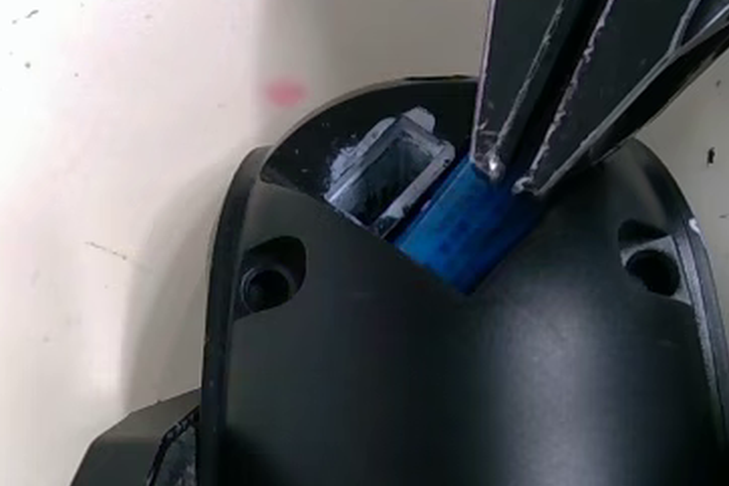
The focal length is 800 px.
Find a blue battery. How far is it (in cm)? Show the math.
Pixel: (456, 224)
Opposite edges: (431, 271), (505, 182)
Size in pixels = √((505 - 431)² + (271 - 182)²) = 116 px
Actual size ≈ 1.2 cm
Depth = focal length × actual size / size in pixels = 800 × 1.2 / 116 = 8.3 cm
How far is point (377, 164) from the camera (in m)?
0.09
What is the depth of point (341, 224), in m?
0.09
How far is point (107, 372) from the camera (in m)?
0.11
